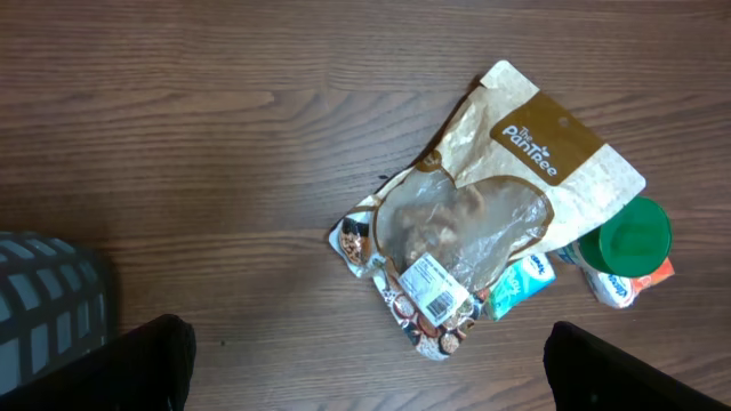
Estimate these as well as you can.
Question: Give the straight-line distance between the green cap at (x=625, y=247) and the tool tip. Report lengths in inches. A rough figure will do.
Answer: 11 inches.

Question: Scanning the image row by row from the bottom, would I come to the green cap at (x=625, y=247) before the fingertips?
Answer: No.

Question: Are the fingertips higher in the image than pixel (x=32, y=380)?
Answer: Yes.

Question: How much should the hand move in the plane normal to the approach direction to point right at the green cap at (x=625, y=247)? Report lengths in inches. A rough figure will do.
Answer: Right: 8 inches; down: 3 inches.

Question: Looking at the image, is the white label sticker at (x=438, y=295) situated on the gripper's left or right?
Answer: Right.

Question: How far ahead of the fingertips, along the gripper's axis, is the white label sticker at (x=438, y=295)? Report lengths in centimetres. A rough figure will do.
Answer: 16 centimetres.

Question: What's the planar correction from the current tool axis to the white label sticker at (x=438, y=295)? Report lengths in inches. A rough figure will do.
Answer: Right: 2 inches; down: 5 inches.

